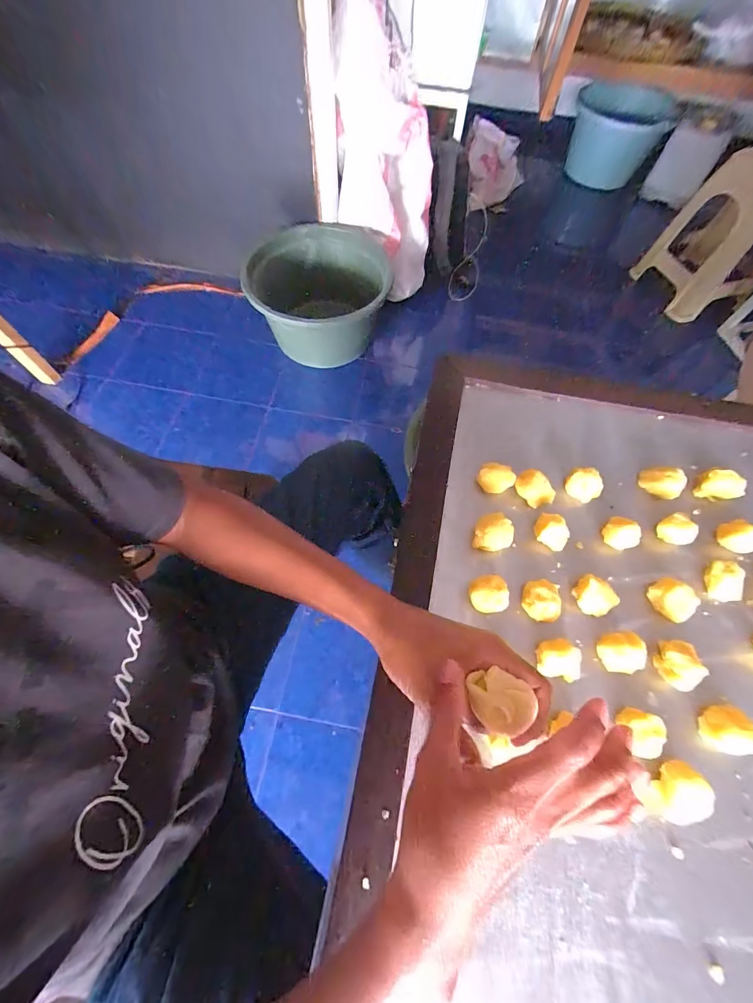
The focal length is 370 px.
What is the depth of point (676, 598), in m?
0.322
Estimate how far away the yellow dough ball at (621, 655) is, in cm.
31.4
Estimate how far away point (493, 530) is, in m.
0.339
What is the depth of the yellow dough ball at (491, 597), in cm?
33.1
